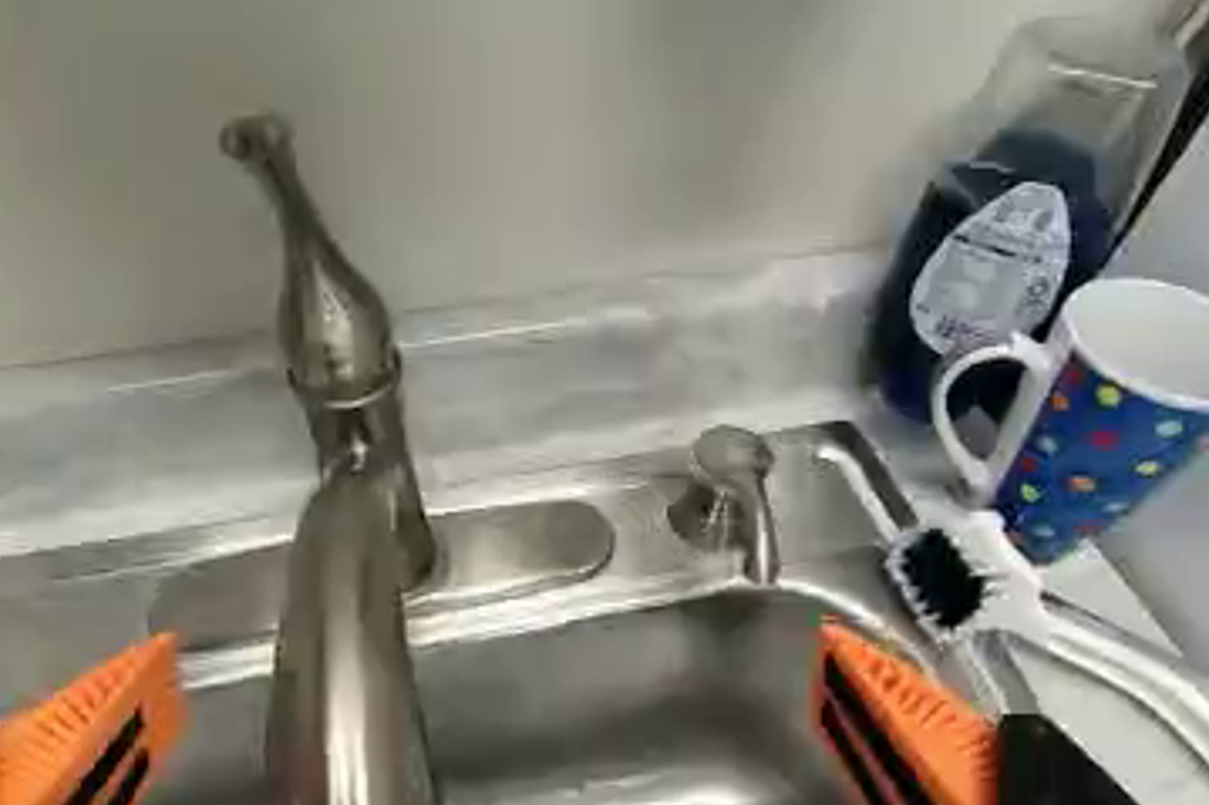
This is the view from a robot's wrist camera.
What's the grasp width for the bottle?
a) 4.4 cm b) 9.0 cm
b) 9.0 cm
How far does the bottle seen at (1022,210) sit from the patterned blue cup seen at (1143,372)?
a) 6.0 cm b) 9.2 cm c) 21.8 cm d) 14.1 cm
b) 9.2 cm
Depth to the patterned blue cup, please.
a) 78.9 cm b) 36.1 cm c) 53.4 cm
b) 36.1 cm
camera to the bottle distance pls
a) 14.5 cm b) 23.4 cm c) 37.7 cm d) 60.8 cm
c) 37.7 cm
